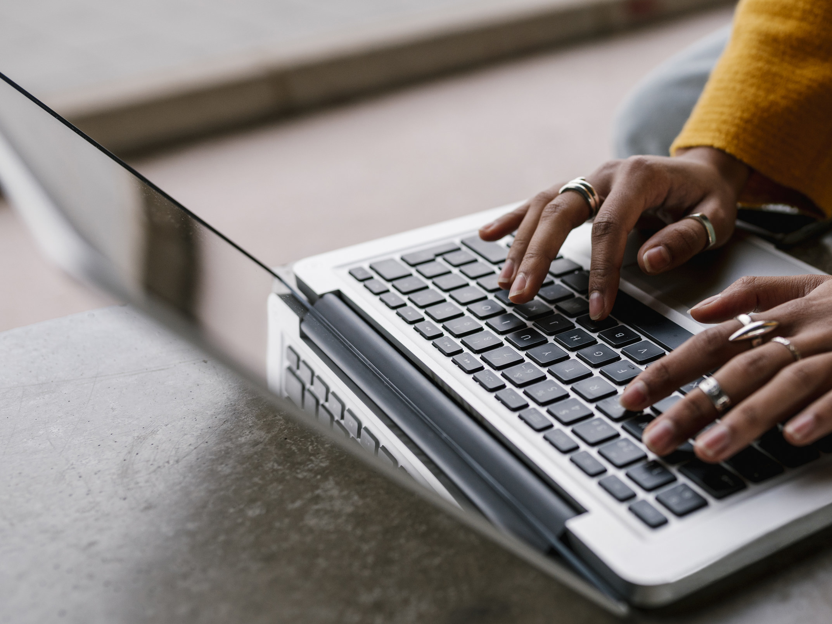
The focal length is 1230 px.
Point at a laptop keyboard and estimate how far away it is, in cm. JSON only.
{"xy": [563, 376], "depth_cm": 56.7}
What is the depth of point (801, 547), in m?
0.497
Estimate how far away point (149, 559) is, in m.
0.516
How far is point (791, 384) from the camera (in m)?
0.521
